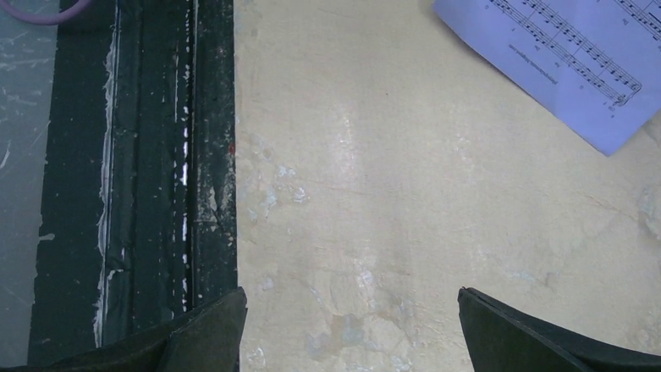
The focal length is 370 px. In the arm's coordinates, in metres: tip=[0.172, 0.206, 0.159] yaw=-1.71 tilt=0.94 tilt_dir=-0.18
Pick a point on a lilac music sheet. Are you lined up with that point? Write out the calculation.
Lilac music sheet: at (601, 57)
Where the gripper would land, going straight down: (343, 291)
Offset right in the image ~ 0.217 m
Offset up in the image ~ 0.189 m
Image right, in the arm's axes = (cos(yaw), sin(yaw)) = (cos(-1.71), sin(-1.71)) = (-0.139, -0.990)
Image up, in the arm's axes = (-sin(yaw), cos(yaw)) = (0.990, -0.139)
Move = offset right * image right + offset up * image up = 0.217 * (-0.139, -0.990) + 0.189 * (0.990, -0.139) = (0.157, -0.241) m
New position = tip + move = (0.172, 0.206) + (0.157, -0.241) = (0.329, -0.035) m
Distance to move = sqrt(0.157**2 + (-0.241)**2) = 0.288 m
Lined up (within 0.02 m)? 0.288 >= 0.02, so no
